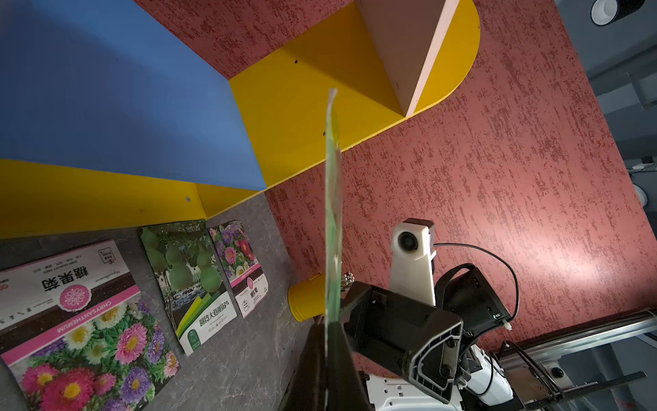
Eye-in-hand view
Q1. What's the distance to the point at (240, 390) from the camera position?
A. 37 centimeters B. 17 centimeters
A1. A.

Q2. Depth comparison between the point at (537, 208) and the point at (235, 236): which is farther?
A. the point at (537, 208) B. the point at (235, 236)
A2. A.

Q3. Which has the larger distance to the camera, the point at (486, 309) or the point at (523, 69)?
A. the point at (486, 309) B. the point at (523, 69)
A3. B.

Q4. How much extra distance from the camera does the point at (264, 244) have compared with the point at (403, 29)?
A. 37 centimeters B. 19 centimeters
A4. A.

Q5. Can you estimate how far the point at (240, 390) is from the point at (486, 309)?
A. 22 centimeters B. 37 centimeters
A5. B.

